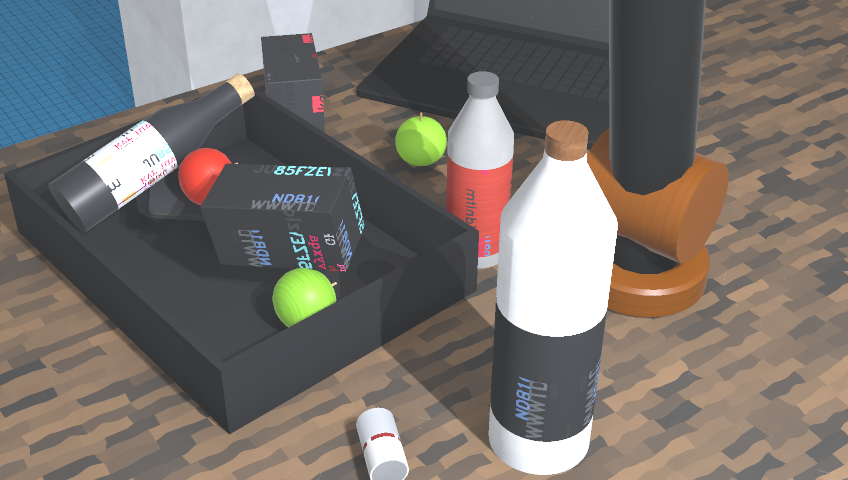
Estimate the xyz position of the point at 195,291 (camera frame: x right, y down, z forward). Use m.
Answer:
(-0.230, 0.052, 1.169)

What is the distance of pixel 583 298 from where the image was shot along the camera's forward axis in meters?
0.870

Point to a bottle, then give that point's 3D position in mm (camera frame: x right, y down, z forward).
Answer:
(480, 164), at (55, -73, 1129)

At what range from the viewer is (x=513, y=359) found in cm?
91.8

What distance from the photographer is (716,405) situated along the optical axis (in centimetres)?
104.8

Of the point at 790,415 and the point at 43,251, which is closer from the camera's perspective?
the point at 790,415

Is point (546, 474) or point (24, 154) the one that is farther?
point (24, 154)

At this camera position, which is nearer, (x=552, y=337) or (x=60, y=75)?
(x=552, y=337)

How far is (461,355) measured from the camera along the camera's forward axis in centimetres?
109.9

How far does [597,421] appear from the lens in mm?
1031

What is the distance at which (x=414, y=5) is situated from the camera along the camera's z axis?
271.1 centimetres

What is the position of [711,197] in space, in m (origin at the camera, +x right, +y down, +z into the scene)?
(0.274, -0.041, 1.109)

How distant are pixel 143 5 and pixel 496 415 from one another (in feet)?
6.009

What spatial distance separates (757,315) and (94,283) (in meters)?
0.651

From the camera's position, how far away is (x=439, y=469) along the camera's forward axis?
3.231 feet

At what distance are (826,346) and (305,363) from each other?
1.629 feet

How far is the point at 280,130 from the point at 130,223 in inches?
7.92

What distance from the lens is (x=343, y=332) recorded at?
1.059m

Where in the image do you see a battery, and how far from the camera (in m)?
[381, 445], 0.962 m
